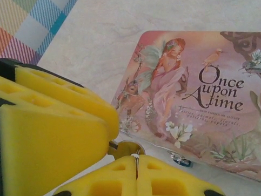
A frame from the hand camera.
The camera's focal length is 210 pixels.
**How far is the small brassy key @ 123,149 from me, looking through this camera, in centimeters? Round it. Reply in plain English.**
From where the picture was taken, the small brassy key @ 123,149 is about 11 cm away.

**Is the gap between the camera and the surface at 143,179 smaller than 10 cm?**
yes

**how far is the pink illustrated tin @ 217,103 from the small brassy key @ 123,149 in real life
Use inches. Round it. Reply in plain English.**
The pink illustrated tin @ 217,103 lies at a distance from the small brassy key @ 123,149 of about 7 in.

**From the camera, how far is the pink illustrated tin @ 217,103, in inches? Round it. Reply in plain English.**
From the lens, the pink illustrated tin @ 217,103 is about 10 in away.

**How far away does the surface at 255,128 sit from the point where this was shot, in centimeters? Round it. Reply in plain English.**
The surface at 255,128 is at a depth of 23 cm.

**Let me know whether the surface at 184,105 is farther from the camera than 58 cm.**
no

